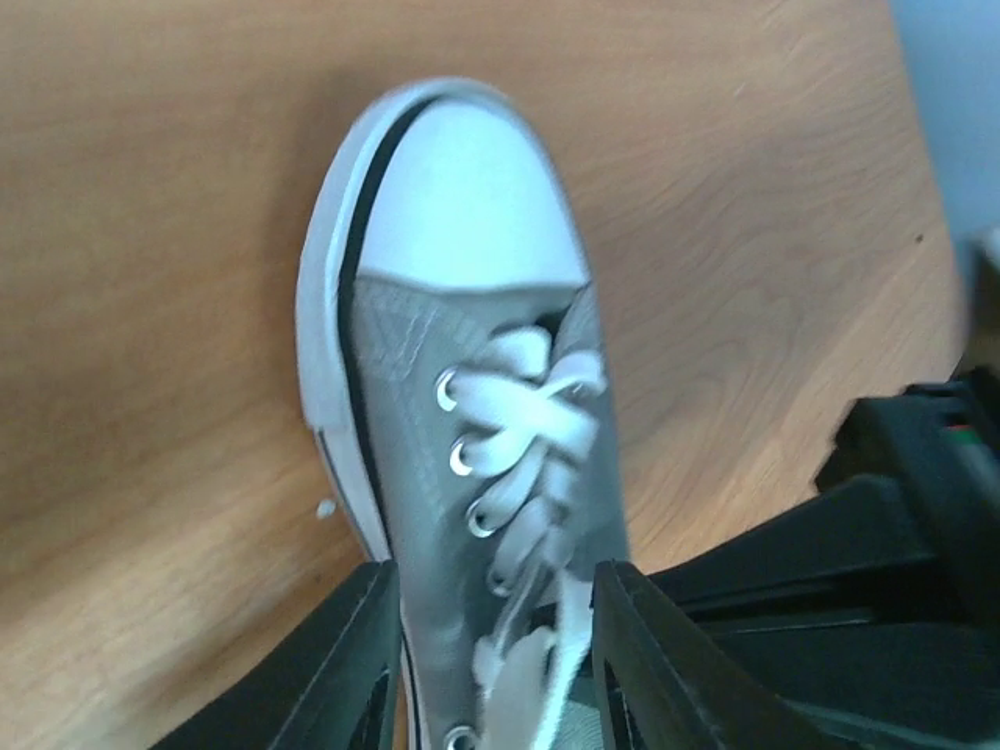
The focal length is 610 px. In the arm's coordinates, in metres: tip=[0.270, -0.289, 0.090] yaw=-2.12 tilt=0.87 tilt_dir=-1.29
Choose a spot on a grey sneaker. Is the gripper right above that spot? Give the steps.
Grey sneaker: pixel (457, 394)
Where the gripper would land: (310, 553)
Gap right in the picture ≈ 0.013 m
Gap up in the picture ≈ 0.038 m
Picture right, in the arm's axes = (cos(yaw), sin(yaw)) = (cos(-2.12), sin(-2.12)) = (-0.522, -0.853)
Picture up, in the arm's axes = (-sin(yaw), cos(yaw)) = (0.853, -0.522)
Move = gap right × picture right + gap up × picture up = 0.013 × (-0.522, -0.853) + 0.038 × (0.853, -0.522) = (0.026, -0.031) m
Target = tip + move = (0.270, -0.289) + (0.026, -0.031) = (0.296, -0.320) m
Distance to move = √(0.026² + (-0.031)²) = 0.040 m
Lined up (within 0.02 m)? 0.040 ≥ 0.02, so no
